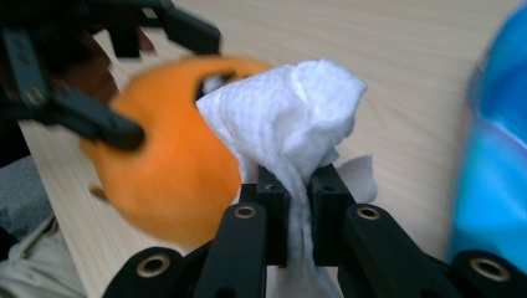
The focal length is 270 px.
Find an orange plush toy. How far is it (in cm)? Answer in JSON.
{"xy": [170, 181], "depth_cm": 12.5}
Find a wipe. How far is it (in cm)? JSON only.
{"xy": [279, 114], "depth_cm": 8.3}
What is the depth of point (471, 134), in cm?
13.6
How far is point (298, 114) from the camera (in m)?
0.085
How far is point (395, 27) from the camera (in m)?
0.302
